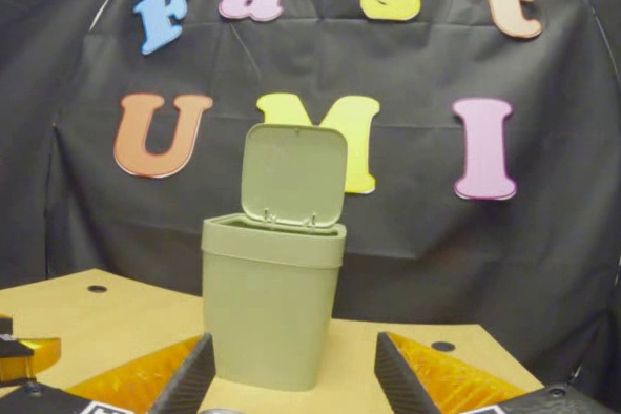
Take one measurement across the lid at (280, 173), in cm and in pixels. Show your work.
Real size ≈ 18.9 cm
Edges: (243, 171), (343, 178)
Size in pixels = √((343 − 243)² + (178 − 171)²) = 100 px
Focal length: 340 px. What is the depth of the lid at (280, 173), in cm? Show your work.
Depth = focal length × real size / size in pixels = 340 × 18.9 / 100 = 64.3 cm
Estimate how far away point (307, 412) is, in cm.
39.5
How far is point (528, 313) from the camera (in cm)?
70.8
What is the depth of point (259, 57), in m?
0.972
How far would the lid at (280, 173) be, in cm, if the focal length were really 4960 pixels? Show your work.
Depth = focal length × real size / size in pixels = 4960 × 18.9 / 100 = 937.4 cm
